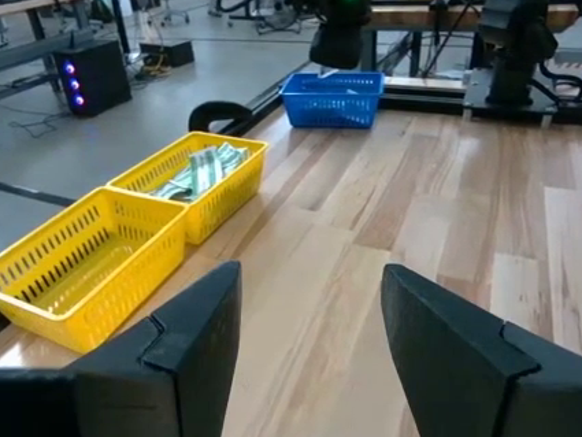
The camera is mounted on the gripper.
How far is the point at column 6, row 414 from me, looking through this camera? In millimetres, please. Its depth is about 34 mm.
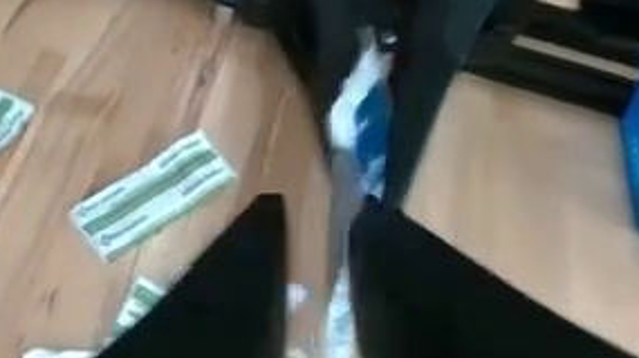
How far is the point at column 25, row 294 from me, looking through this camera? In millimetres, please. Its depth is about 333 mm.
